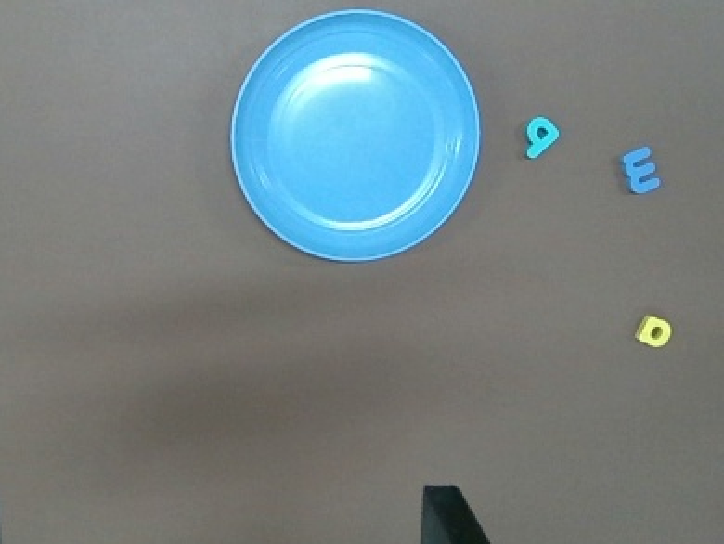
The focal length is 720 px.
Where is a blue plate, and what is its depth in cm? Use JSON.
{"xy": [357, 112], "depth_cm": 58.1}
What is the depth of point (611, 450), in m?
0.64
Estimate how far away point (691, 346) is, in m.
0.62
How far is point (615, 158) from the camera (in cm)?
59.8
